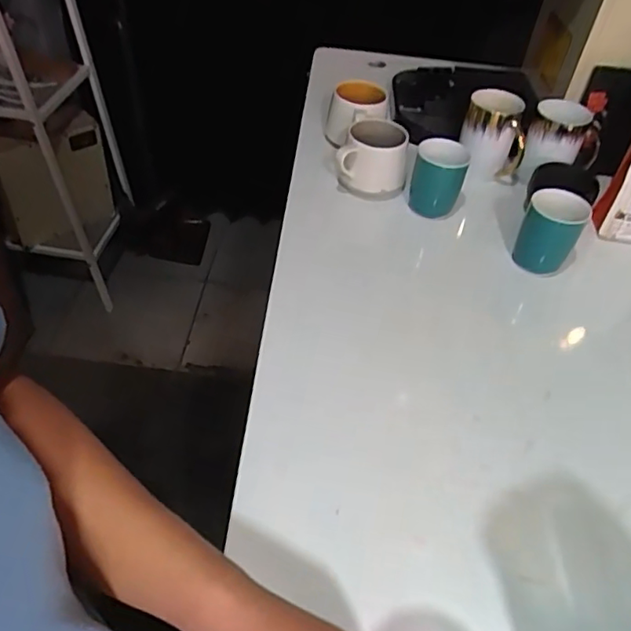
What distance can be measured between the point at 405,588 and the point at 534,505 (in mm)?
125

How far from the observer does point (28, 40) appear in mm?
1534

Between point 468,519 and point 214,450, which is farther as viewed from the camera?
point 214,450

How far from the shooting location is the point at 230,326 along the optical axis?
6.091 feet

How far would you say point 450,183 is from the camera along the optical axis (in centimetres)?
71.8

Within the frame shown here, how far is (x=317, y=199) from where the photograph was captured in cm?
78.7

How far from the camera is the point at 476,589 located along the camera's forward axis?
418 millimetres

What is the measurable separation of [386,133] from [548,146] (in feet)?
0.741

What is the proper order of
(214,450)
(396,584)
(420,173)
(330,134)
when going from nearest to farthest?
(396,584)
(420,173)
(330,134)
(214,450)

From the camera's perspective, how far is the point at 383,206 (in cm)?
77.1

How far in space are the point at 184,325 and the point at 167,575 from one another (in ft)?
5.569

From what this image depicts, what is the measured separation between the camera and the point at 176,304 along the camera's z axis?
6.557ft

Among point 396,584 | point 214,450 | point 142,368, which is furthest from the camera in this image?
point 142,368

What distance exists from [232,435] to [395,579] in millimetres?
1121

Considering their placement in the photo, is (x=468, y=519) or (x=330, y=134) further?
(x=330, y=134)

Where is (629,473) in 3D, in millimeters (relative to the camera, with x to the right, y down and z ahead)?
(534, 268, 978)

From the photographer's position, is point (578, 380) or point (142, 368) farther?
point (142, 368)

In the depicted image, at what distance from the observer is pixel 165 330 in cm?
194.6

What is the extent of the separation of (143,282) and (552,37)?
1.547 metres

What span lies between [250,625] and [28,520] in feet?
0.426

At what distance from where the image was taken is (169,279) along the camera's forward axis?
2051 millimetres

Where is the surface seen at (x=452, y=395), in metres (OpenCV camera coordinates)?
(0.230, 0.135, 0.964)

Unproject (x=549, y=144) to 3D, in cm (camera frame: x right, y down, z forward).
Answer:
(31.6, -23.1, 77.8)
